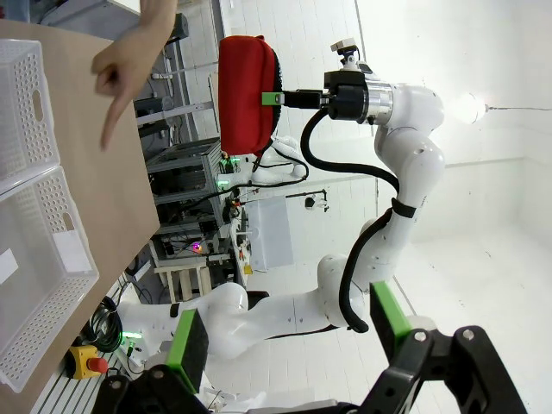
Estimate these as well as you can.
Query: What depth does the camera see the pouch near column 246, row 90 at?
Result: Roughly 19.4in
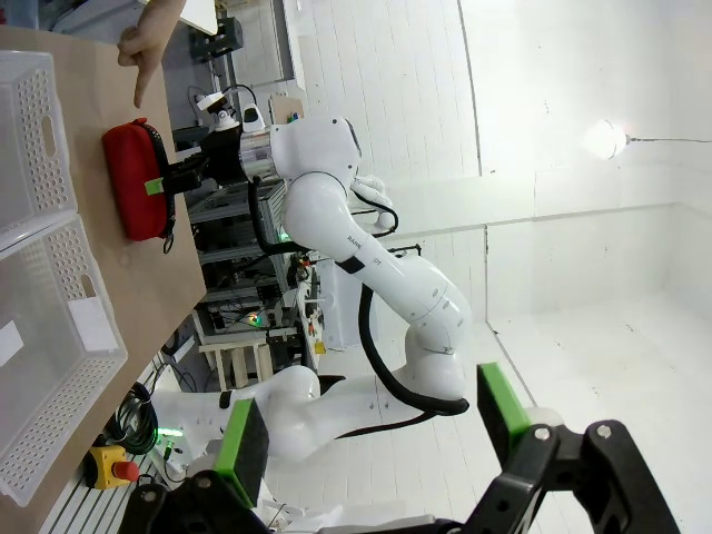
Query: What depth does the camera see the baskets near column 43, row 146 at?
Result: Roughly 14.8in
